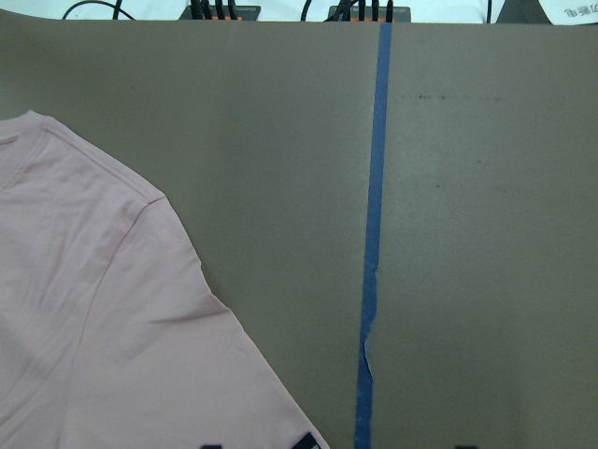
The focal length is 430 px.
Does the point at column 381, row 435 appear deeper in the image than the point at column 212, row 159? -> No.
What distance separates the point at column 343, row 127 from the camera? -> 34.6cm.
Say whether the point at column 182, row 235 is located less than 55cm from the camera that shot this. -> Yes.
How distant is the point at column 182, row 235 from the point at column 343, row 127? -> 15.1cm.
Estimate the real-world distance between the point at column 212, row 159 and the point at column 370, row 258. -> 14.8cm.
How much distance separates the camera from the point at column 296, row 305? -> 29.9cm.
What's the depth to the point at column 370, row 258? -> 30.6cm.
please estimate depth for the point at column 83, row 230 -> 33.2cm.
